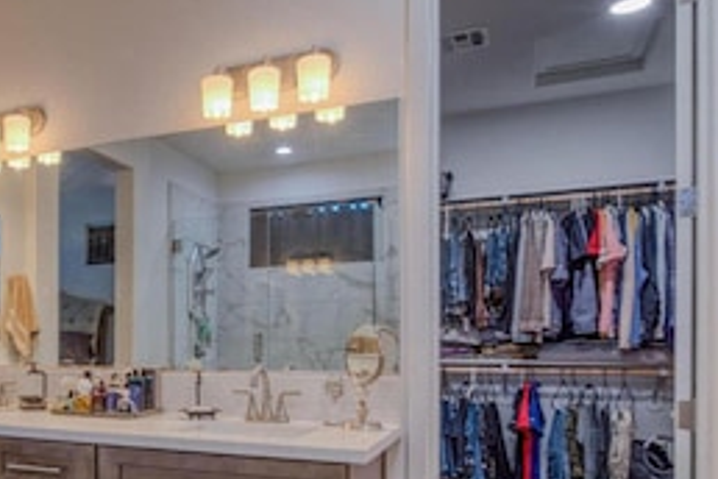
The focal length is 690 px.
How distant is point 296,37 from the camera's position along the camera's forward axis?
259 cm

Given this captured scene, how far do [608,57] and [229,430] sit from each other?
3.44m

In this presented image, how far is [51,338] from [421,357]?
4.98 ft

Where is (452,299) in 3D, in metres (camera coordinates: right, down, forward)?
(0.54, 0.43, 4.89)

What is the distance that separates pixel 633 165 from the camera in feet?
16.8

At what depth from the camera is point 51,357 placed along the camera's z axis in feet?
8.72

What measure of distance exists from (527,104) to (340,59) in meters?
2.89

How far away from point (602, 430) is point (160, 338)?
310cm

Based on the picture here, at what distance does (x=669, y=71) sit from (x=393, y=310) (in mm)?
3198

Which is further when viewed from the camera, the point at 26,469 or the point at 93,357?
the point at 93,357

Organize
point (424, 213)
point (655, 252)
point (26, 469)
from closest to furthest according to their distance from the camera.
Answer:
point (26, 469), point (424, 213), point (655, 252)

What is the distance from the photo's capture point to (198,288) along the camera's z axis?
2.59 metres

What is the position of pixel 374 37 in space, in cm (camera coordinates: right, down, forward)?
(0, -65, 253)

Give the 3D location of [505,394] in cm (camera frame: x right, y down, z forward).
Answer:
(90, 106, 495)

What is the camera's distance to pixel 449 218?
16.7ft

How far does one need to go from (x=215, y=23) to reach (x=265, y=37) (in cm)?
22

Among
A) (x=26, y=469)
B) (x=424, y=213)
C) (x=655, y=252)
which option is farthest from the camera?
(x=655, y=252)

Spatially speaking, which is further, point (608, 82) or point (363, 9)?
point (608, 82)

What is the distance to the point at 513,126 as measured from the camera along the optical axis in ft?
17.2

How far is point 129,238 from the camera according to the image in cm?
268

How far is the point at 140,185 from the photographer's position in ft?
8.87

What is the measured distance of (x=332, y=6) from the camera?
258 cm

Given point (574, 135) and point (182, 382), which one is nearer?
point (182, 382)
